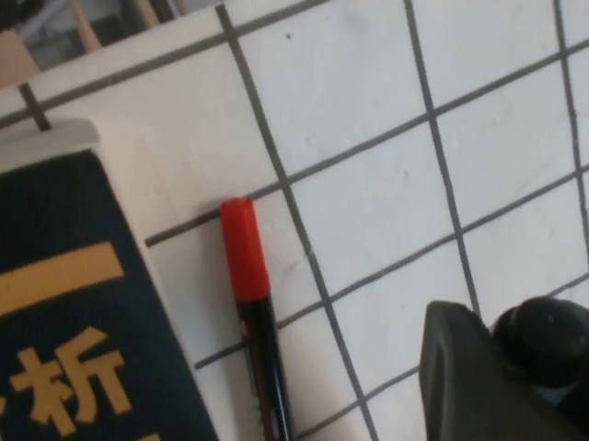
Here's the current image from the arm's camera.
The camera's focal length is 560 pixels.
Camera distance of point column 496, row 337? Approx. 10.5 cm
is point column 165, row 215 closer than 30 cm to the camera Yes
what is distance of point column 194, row 229 to the camera Approx. 16.4 cm
Find the depth of point column 330, row 219. Approx. 18.2 cm
how far away is point column 335, row 334 from the camera in this shot Approx. 19.6 cm
Check whether the distance from the camera to point column 472, row 66 is below 40 cm. Yes
How far does the camera sit from point column 522, row 256? Approx. 20.9 cm
Between point column 496, row 337 and point column 522, row 256, what's the distance? Approx. 11.4 cm
